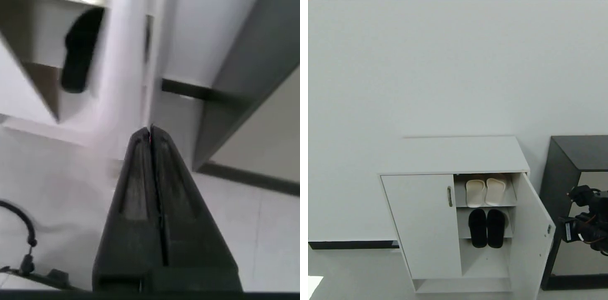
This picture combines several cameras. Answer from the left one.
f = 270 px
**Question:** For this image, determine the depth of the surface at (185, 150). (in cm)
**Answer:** 110.4 centimeters

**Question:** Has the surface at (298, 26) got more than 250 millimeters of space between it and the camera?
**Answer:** yes

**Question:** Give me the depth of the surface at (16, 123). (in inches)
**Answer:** 39.0 inches

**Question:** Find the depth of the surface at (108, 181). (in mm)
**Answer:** 954 millimeters

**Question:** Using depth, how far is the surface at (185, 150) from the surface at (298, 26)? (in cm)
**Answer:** 68.1 centimeters

